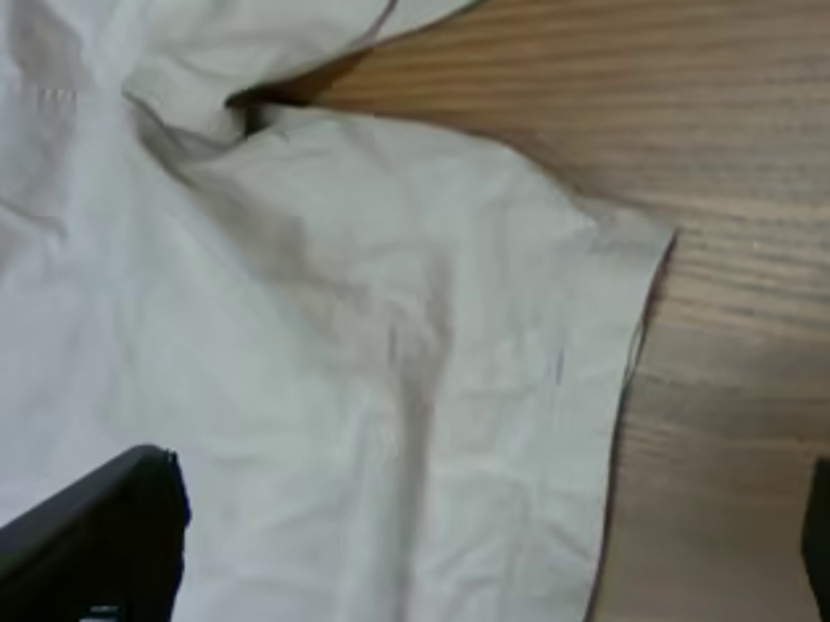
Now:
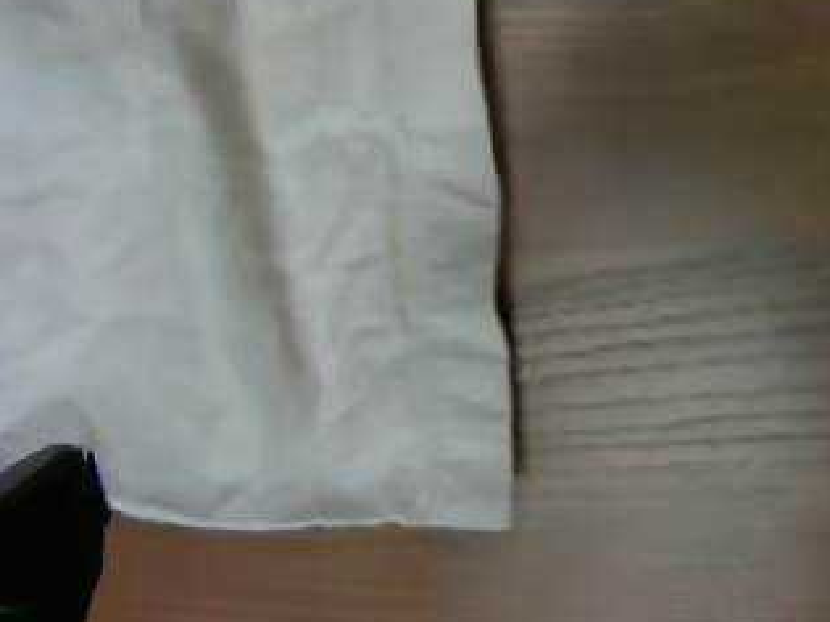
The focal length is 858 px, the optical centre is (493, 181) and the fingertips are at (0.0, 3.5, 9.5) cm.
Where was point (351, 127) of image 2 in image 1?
[502, 473]
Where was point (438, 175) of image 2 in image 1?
[557, 525]
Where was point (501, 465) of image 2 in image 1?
out of view
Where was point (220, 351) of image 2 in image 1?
out of view
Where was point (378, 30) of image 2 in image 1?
[543, 409]
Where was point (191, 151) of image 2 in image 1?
[383, 460]
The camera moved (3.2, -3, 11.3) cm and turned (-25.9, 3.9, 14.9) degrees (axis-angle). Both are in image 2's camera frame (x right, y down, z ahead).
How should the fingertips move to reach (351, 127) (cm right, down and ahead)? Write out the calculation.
Match in image 1: (502, 473)
Lens distortion: small
Corrected for the turn = (502, 473) rotated by (25.9, -3.9, -14.9) degrees = (466, 74)
Disparity in x = 466 - 351 = 115 px
Pixels from centre = 466 - 493 = -27 px
Depth = (focal length * move right - pixels from centre * move ahead) / disparity = (858 * 3.2 - (-27) * 11.3) / 115 = (2745.6 - (-305.1)) / 115 = 3050.7 / 115 = 26.5 cm
Right of the camera = (x - centre x) * depth / focal length = (351 - 493) * 26.5 / 858 = -4.4 cm
Down from the camera = (y - centre y) * depth / focal length = (127 - 181) * 26.5 / 858 = -1.7 cm
From the fingertips = (right, down, depth) - fingertips = (-4.4, -1.7, 26.5) - (0.0, 3.5, 9.5) = (-4.4, -5.2, 17.0) cm
If I closed now, would that point be between the fingertips? no
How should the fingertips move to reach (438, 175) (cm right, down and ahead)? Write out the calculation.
Match in image 1: (557, 525)
Lens distortion: small
Corrected for the turn = (557, 525) rotated by (25.9, -3.9, -14.9) degrees = (527, 105)
Disparity in x = 527 - 438 = 89 px
Pixels from centre = 527 - 493 = 34 px
Depth = (focal length * move right - pixels from centre * move ahead) / disparity = (858 * 3.2 - 34 * 11.3) / 89 = (2745.6 - 384.2) / 89 = 2361.4 / 89 = 26.5 cm
Right of the camera = (x - centre x) * depth / focal length = (438 - 493) * 26.5 / 858 = -1.7 cm
Down from the camera = (y - centre y) * depth / focal length = (175 - 181) * 26.5 / 858 = -0.2 cm
From the fingertips = (right, down, depth) - fingertips = (-1.7, -0.2, 26.5) - (0.0, 3.5, 9.5) = (-1.7, -3.7, 17.0) cm
If I closed now, would that point be between the fingertips? no
